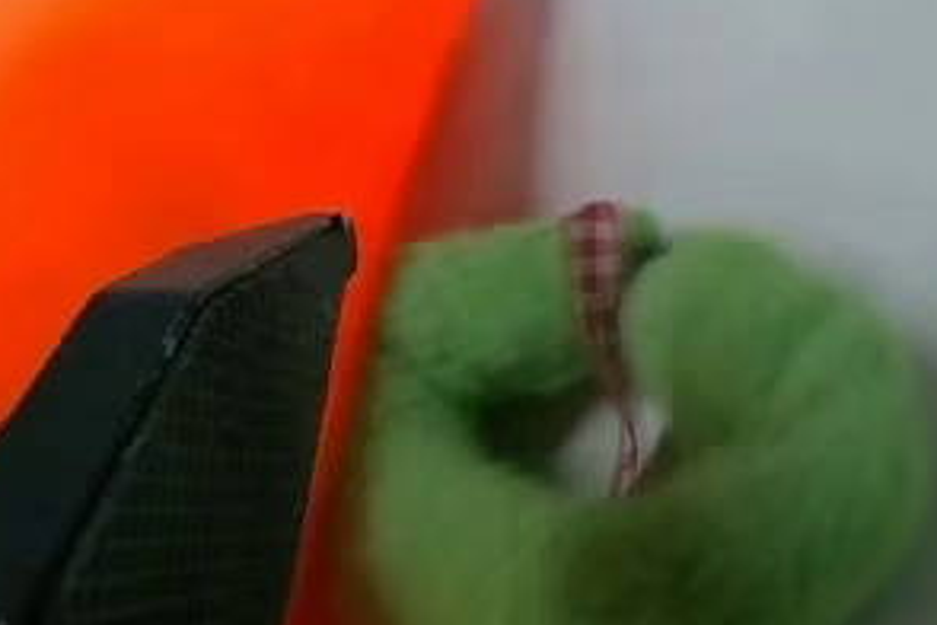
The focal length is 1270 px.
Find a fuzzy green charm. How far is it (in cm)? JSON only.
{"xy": [776, 518], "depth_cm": 11.6}
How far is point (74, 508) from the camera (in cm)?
6.1
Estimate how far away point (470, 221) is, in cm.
17.0
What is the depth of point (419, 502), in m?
0.123
